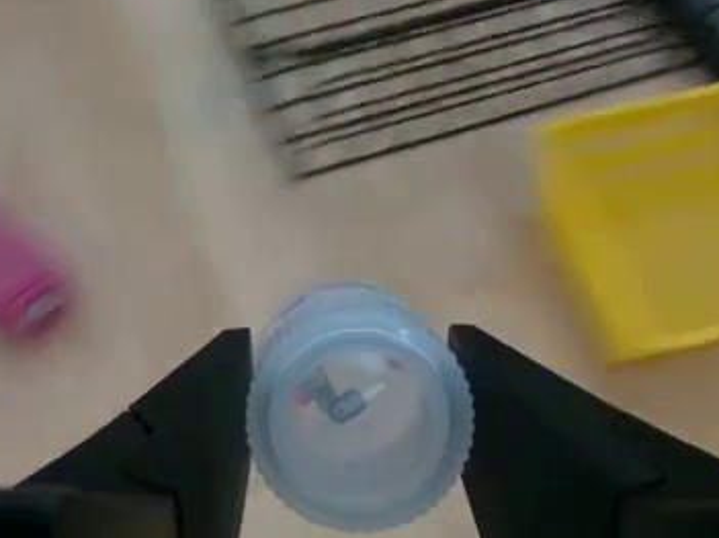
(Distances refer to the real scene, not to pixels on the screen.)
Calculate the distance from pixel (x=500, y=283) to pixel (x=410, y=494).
24.7 cm
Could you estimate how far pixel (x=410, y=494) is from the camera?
8.9 cm
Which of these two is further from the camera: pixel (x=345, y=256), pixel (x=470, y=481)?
pixel (x=345, y=256)
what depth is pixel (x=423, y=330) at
9.0 cm
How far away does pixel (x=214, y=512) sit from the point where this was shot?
7.4 cm
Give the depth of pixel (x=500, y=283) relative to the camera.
32.8 cm
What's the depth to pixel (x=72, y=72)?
37.3 cm
